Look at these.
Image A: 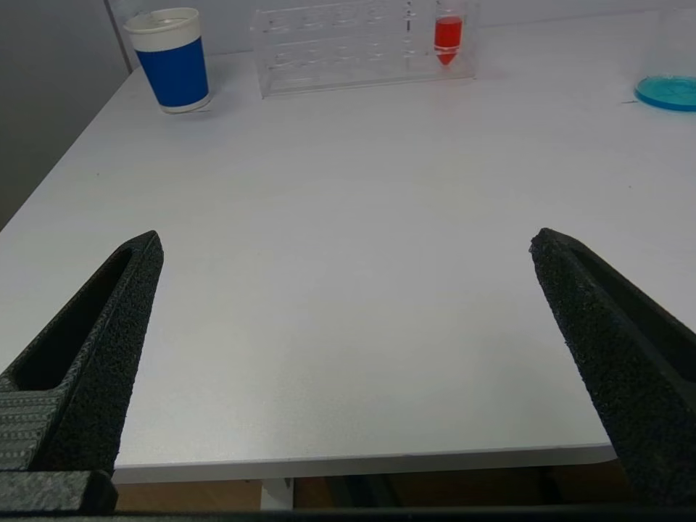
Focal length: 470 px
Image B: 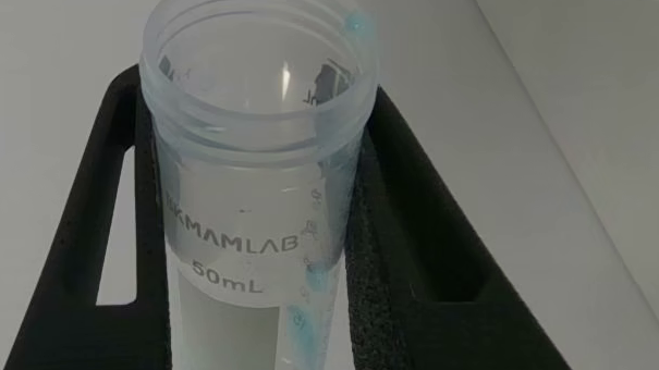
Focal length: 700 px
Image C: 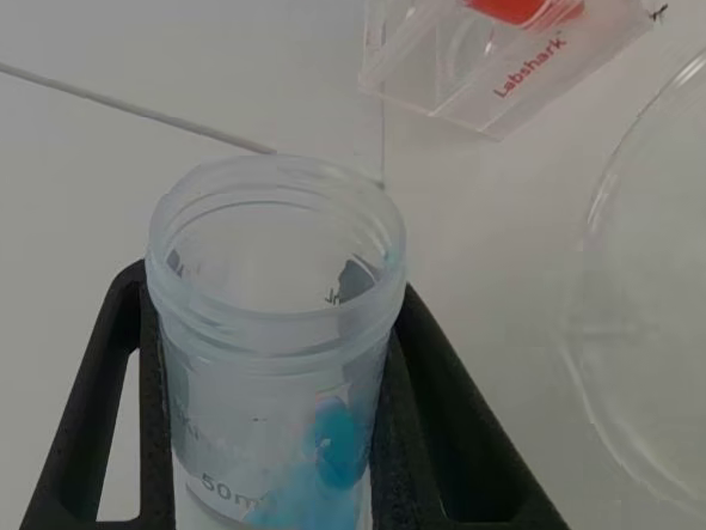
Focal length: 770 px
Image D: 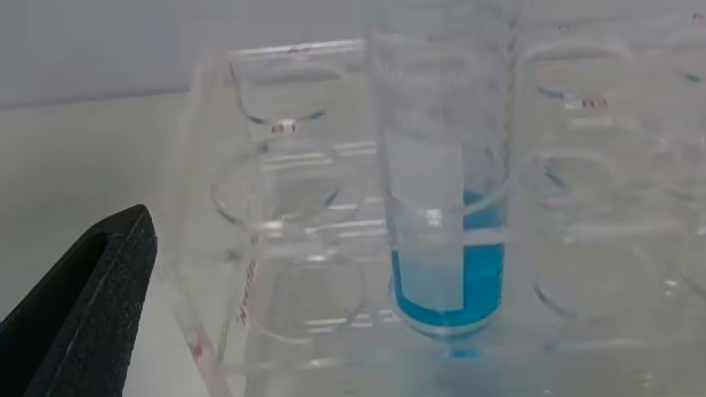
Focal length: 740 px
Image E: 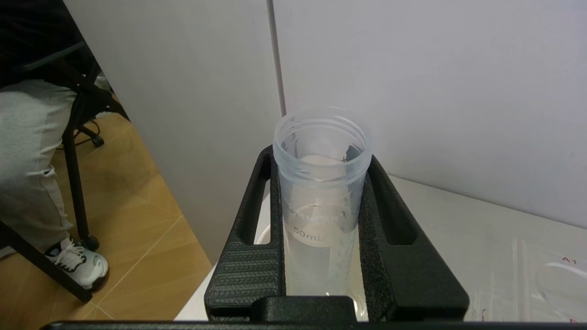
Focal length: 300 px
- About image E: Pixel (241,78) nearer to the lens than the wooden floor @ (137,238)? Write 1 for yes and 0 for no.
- 1
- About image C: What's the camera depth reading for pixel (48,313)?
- 31.6 cm or so.
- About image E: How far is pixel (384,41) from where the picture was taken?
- Around 23.5 cm.
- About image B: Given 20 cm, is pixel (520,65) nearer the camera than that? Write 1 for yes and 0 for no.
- 0
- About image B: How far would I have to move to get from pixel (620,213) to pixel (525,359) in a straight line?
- Estimated: 30.2 cm.
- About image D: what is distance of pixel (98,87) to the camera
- Estimated at 33.9 cm.
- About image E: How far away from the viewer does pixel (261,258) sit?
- I'd say 7.5 cm.
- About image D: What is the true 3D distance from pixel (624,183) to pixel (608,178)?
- The distance is about 0.5 cm.
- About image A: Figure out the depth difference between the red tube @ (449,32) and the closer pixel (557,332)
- Around 23.0 cm, I think.
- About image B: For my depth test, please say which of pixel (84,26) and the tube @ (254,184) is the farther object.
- My answer is pixel (84,26).
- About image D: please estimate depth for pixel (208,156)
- It's 30.1 cm away.
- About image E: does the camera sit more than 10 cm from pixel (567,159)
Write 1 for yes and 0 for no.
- 1
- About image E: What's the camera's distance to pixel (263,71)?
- It's 31.9 cm away.
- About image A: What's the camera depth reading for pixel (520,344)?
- Around 25.3 cm.
